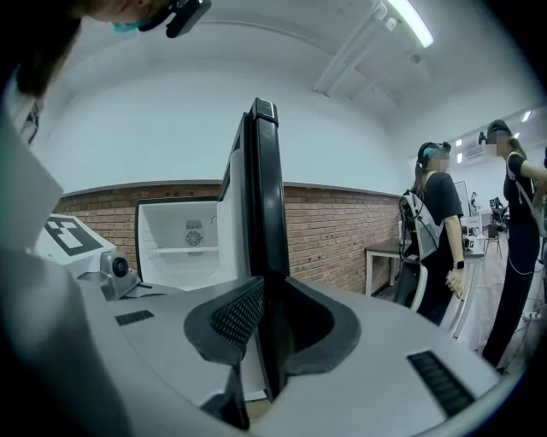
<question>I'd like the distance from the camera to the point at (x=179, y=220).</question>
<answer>Approx. 61.5 cm</answer>
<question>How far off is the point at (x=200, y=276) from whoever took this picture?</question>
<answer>Approx. 62.0 cm</answer>
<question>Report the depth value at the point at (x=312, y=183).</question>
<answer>Approx. 105.7 cm</answer>
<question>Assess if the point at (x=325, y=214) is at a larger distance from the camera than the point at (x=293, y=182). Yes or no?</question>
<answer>Yes</answer>
